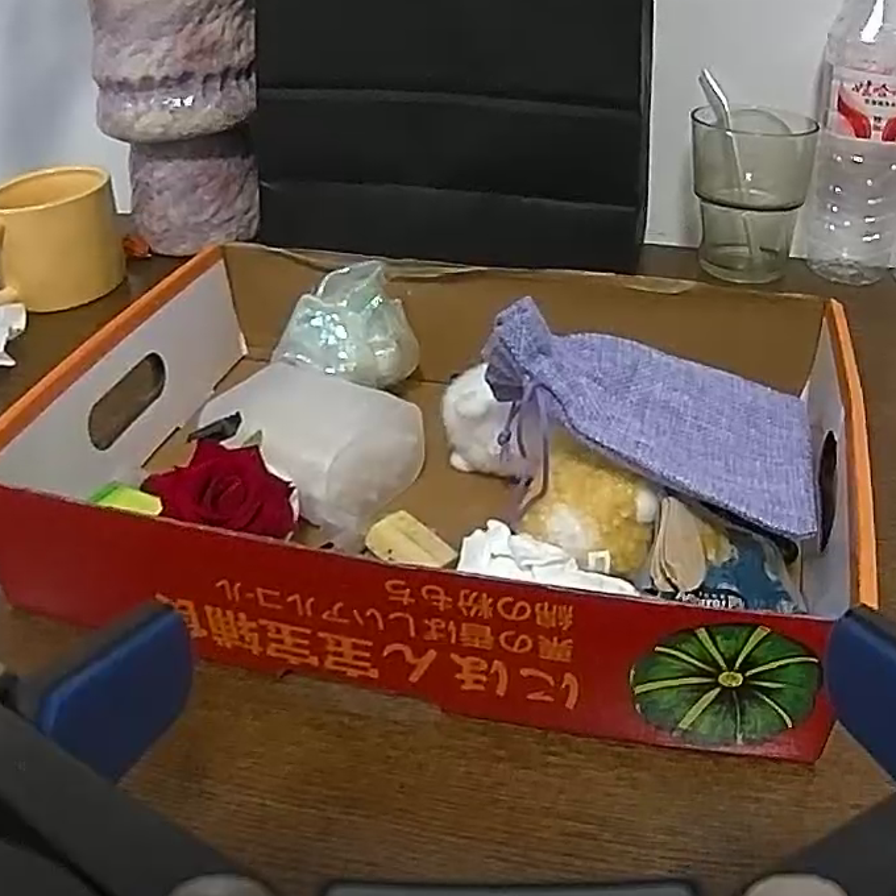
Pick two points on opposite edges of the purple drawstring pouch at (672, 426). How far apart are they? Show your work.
Physical span ≈ 13.7 cm
Opposite edges: (487, 358), (813, 478)
Span in pixels = √((813 − 487)² + (478 − 358)²) = 347 px
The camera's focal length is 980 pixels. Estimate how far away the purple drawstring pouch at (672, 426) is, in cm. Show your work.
Distance from the camera = focal length × physical span ÷ span in pixels = 980 × 13.7 ÷ 347 = 38.7 cm
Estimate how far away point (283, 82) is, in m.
0.61
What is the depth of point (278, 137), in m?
0.63
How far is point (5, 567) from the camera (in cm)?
35.1
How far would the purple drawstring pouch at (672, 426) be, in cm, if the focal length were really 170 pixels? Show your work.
Distance from the camera = focal length × physical span ÷ span in pixels = 170 × 13.7 ÷ 347 = 6.7 cm
